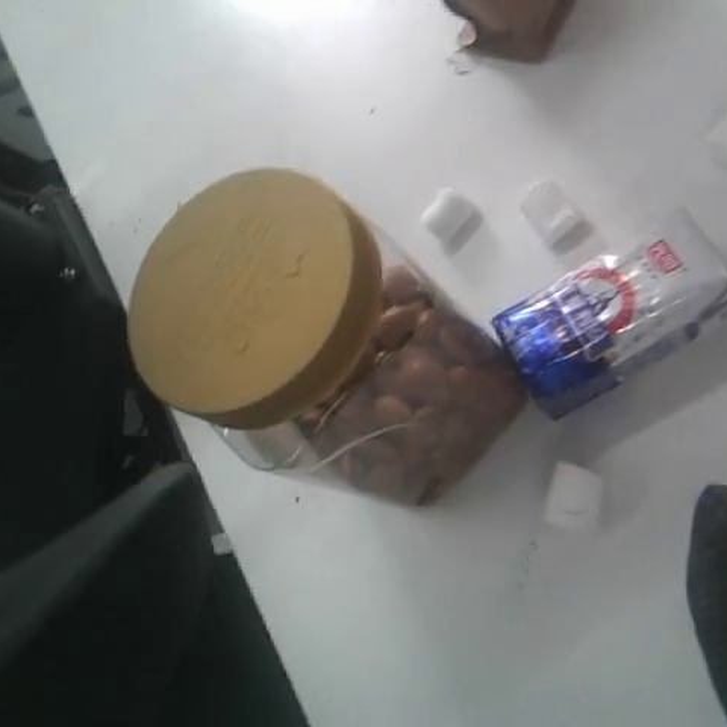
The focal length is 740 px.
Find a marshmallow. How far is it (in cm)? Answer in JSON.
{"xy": [574, 496], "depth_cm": 33.0}
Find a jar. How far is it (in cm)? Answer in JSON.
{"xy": [274, 305], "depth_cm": 24.5}
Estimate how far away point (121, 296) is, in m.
0.51
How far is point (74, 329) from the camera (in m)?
0.51
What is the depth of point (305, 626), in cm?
37.3
